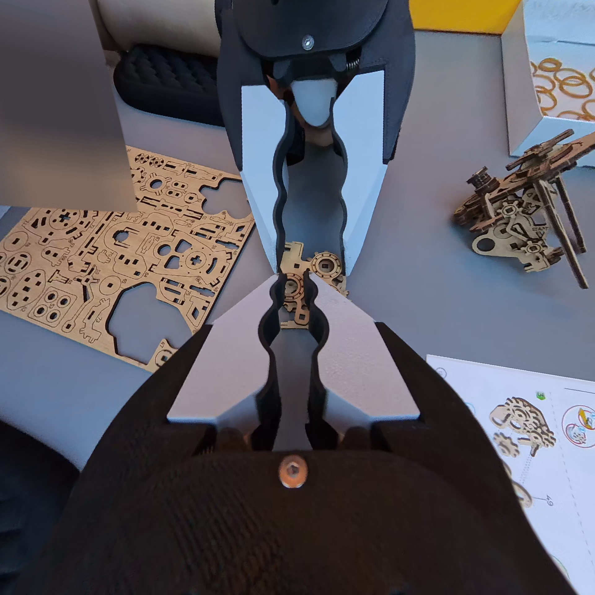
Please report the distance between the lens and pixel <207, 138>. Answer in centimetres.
about 23.4 cm
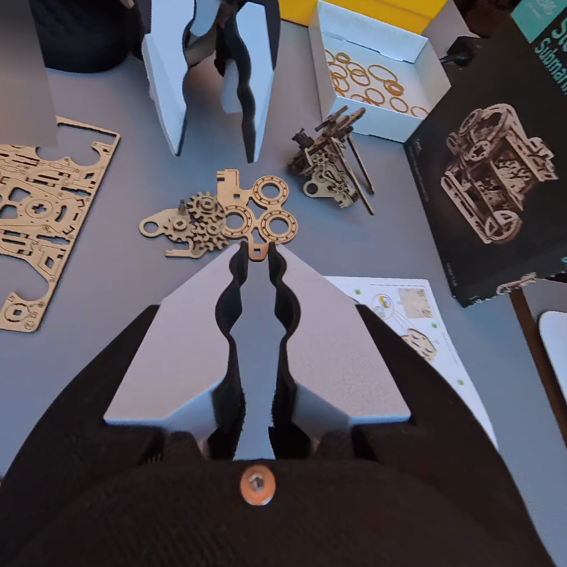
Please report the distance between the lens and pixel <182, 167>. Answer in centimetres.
about 24.5 cm
